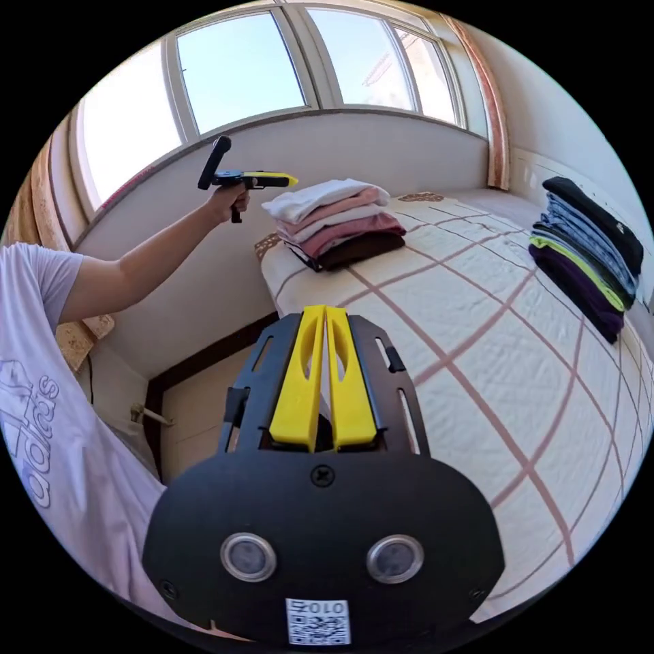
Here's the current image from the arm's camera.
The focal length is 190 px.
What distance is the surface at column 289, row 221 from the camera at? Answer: 353 millimeters.
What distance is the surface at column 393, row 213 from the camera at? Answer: 599 millimeters.
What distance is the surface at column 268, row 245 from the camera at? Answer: 636 millimeters.
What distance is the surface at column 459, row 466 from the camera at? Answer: 137 millimeters.
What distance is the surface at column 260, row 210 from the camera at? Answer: 651 millimeters.
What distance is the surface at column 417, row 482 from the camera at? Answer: 41 millimeters.
